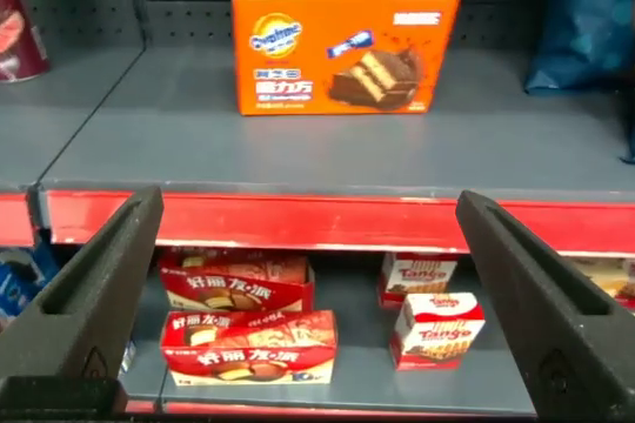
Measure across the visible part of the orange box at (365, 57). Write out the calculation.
True size ≈ 17.5 cm
Endpoints: (235, 57), (442, 57)
Size in pixels = 442 − 235 = 207 px
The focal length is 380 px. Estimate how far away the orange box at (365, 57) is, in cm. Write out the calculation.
Depth = focal length × true size / size in pixels = 380 × 17.5 / 207 = 32.1 cm
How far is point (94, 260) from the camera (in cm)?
8.7
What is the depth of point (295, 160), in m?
0.30
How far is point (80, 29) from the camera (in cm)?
47.4
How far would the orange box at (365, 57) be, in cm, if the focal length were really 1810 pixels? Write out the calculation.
Depth = focal length × true size / size in pixels = 1810 × 17.5 / 207 = 153.0 cm
